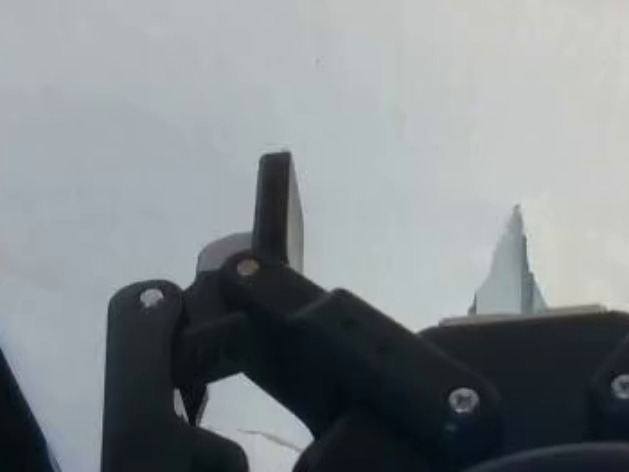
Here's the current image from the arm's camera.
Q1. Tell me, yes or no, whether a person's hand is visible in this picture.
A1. No, no hand is visible.

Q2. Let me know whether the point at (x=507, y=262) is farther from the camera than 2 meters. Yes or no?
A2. no

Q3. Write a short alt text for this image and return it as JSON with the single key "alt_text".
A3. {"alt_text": "Close-up of a black jointed robot gripper against a pale, plain background"}

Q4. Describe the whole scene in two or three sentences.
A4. Black mechanical gripper parts, joined with silver screws and pivots, fill the lower part of the view. Behind them is a plain, pale grey-white surface. A pointed, light-colored piece sticks up behind the black part on the right.

